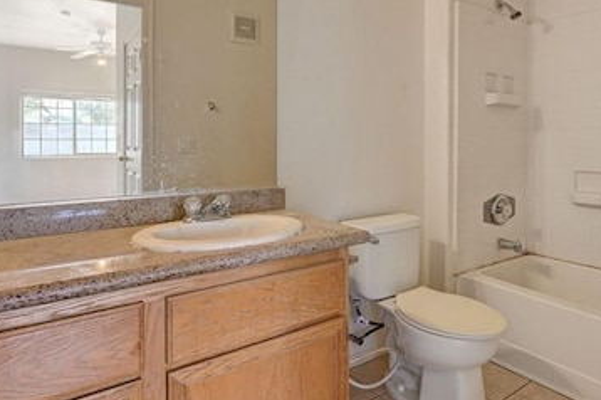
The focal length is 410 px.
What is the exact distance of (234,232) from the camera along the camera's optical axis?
1535 mm

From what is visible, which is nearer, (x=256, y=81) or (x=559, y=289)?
(x=256, y=81)

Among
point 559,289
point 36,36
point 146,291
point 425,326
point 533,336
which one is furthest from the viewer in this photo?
point 559,289

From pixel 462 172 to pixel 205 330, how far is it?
1575 mm

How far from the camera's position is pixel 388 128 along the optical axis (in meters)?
2.07

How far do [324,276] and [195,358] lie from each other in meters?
0.41

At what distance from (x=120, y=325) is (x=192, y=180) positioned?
685mm

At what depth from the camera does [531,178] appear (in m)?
2.47

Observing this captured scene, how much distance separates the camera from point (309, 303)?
131 centimetres

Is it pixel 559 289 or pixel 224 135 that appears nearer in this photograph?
pixel 224 135

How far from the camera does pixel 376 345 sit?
2.20m

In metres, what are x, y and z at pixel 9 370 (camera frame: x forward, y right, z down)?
(0.96, -0.55, 0.32)

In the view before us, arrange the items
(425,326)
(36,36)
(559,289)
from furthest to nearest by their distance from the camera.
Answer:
1. (559,289)
2. (425,326)
3. (36,36)

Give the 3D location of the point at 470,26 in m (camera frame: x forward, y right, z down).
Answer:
(2.06, 0.96, -0.98)

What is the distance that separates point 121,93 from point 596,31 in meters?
2.47

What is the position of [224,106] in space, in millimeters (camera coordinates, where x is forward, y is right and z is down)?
(1652, -287, -381)

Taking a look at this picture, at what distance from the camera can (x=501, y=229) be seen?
93.5 inches

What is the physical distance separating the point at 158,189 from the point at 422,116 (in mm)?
1401

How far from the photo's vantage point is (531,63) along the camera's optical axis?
7.79 feet

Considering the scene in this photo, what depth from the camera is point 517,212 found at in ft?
8.00

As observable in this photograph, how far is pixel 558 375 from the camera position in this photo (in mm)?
1837

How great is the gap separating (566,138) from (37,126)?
2597 mm
